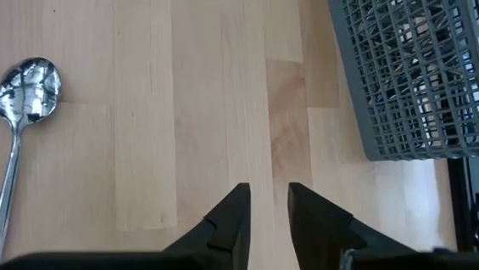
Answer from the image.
how should the end effector move to reach the spoon located at column 25, row 88, relative to itself
(a) 16.5 cm to the right / 3.0 cm up / 9.9 cm forward
(b) 16.5 cm to the right / 3.0 cm down / 9.9 cm forward
(c) 16.5 cm to the left / 3.0 cm up / 9.9 cm forward
(d) 16.5 cm to the left / 3.0 cm down / 9.9 cm forward
(c)
